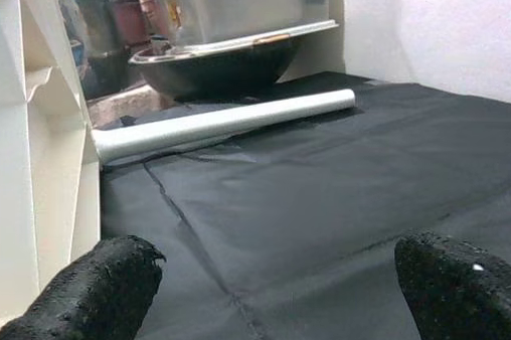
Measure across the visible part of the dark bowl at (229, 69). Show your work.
Real size ≈ 30.5 cm
Edge pixels: (143, 76), (287, 65)
Apparent size = √((287 − 143)² + (76 − 65)²) = 144 px
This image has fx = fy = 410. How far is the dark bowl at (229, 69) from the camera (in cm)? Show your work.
Distance from the camera = focal length × real size / apparent size = 410 × 30.5 / 144 = 86.8 cm
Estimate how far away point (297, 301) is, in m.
0.270
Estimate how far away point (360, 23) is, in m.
0.777
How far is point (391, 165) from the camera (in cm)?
44.0
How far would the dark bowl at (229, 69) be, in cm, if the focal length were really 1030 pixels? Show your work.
Distance from the camera = focal length × real size / apparent size = 1030 × 30.5 / 144 = 218.2 cm
